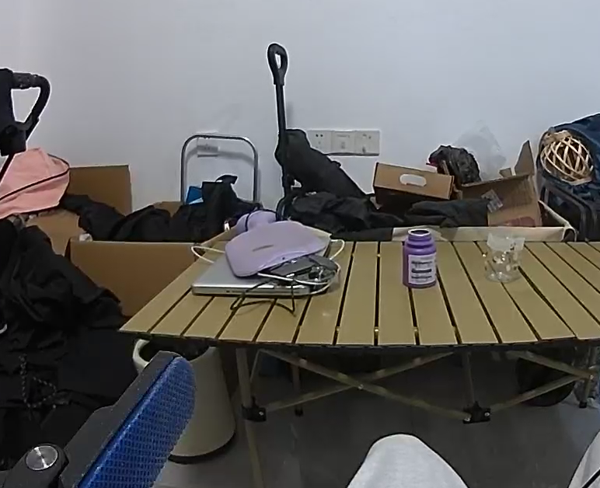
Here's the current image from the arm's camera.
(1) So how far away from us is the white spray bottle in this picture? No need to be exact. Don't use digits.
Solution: No white spray bottle visible
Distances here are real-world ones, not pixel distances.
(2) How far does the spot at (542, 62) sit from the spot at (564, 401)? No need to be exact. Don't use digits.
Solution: One hundred twelve centimetres
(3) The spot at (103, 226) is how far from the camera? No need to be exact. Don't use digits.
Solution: One hundred twenty-eight centimetres
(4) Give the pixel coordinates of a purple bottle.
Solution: (420, 259)
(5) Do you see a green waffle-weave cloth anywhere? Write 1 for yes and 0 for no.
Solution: 0
